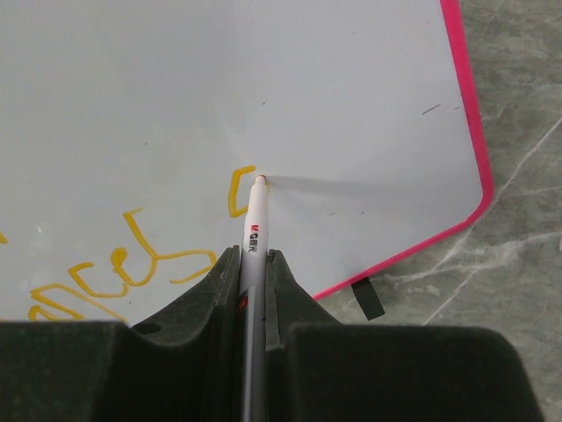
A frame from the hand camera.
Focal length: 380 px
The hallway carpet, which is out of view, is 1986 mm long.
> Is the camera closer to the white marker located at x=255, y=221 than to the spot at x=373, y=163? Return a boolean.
True
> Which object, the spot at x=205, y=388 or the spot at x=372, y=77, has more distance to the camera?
The spot at x=372, y=77.
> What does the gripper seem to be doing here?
It seems to be writing or drawing on a white board with a marker.
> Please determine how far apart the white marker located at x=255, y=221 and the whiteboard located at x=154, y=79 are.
0.069m.
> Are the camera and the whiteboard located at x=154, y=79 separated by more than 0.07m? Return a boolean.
True
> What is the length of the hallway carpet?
The hallway carpet is 1986 mm long.
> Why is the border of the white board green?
It's pink, not green.
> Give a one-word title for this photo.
Writing
